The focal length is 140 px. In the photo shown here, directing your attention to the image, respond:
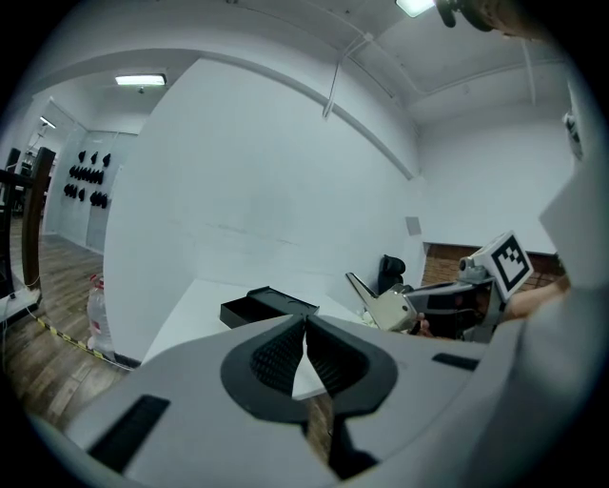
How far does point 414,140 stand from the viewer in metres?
1.429

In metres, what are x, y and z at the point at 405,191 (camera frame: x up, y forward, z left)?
(0.605, 1.398, -1.158)

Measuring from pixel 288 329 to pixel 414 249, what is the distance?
5.942ft

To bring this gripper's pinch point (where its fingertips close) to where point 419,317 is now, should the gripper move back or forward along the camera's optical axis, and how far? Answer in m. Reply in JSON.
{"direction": "forward", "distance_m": 0.052}

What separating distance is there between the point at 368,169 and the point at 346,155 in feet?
0.836

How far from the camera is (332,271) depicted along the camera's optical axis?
98.8 centimetres

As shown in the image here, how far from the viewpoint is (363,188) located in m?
1.073

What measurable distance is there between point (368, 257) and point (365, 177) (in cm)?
67.2

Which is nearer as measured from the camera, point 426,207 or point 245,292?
point 245,292

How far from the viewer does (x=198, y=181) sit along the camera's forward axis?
585mm

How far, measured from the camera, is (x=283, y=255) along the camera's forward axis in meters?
0.817

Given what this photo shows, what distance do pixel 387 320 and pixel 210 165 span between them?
0.895 m

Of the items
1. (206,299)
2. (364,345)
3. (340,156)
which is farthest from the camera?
(340,156)

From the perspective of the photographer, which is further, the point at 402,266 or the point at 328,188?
the point at 402,266

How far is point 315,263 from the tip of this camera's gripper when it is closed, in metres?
0.815

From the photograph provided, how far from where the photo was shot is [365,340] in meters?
0.063

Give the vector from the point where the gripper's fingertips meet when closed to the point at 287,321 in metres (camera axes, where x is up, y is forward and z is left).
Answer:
(-0.001, -0.018, 0.020)

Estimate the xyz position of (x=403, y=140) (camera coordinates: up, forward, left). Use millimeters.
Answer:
(1229, 1289, -1178)

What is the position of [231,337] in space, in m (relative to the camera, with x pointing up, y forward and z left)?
(-0.051, 0.065, 0.040)

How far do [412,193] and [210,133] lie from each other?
1958 millimetres

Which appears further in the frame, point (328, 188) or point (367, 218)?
point (367, 218)

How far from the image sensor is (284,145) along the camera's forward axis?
762 mm

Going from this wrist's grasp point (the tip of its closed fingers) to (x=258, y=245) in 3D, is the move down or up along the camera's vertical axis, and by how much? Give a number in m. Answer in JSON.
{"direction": "up", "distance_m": 0.044}

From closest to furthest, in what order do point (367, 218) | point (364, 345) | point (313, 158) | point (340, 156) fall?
1. point (364, 345)
2. point (313, 158)
3. point (340, 156)
4. point (367, 218)

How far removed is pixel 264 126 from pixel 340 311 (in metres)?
1.148

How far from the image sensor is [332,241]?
0.966 metres

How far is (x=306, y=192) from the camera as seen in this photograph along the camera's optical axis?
854 mm
